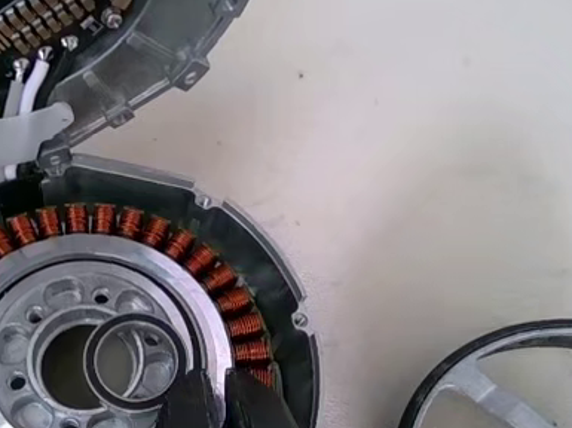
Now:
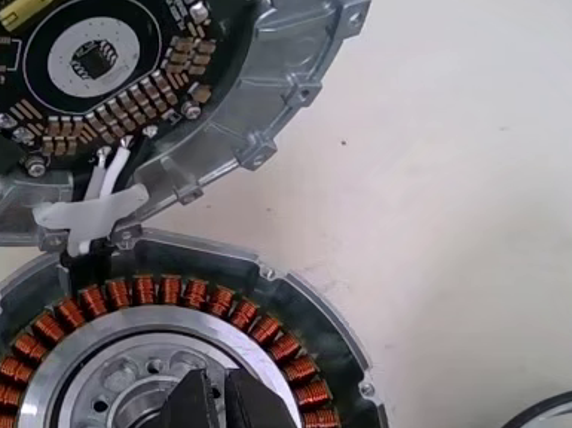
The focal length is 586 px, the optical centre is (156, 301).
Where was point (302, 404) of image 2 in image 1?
[234, 336]
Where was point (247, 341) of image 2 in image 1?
[180, 271]
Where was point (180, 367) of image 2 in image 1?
[106, 296]
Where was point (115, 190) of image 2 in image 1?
[35, 108]
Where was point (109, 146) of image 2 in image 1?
[25, 58]
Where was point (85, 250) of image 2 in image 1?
[11, 175]
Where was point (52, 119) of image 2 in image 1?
out of view
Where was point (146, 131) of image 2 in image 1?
[65, 42]
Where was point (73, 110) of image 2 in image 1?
out of view
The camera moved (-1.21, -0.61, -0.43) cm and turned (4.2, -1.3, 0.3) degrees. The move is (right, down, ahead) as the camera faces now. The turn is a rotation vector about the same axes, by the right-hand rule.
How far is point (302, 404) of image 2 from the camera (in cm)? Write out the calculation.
In image 1: (234, 336)
Lens distortion: small
With the camera's turn undone = (234, 336) rotated by (-4.2, 1.3, -0.3) degrees = (248, 379)
Disparity in x = 248 - 302 = -54 px
Pixels from centre = 248 - 156 = 92 px
Depth = (focal length × move right - pixels from centre × move ahead) / disparity = (586 × (-1.21) - 92 × (-0.43)) / (-54) = (-709.06 - (-39.56)) / (-54) = -669.5 / (-54) = 12.4 cm
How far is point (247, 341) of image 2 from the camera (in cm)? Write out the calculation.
In image 1: (180, 271)
Lens distortion: small
With the camera's turn undone = (180, 271) rotated by (-4.2, 1.3, -0.3) degrees = (193, 314)
Disparity in x = 193 - 247 = -54 px
Pixels from centre = 193 - 156 = 37 px
Depth = (focal length × move right - pixels from centre × move ahead) / disparity = (586 × (-1.21) - 37 × (-0.43)) / (-54) = (-709.06 - (-15.91)) / (-54) = -693.15 / (-54) = 12.8 cm
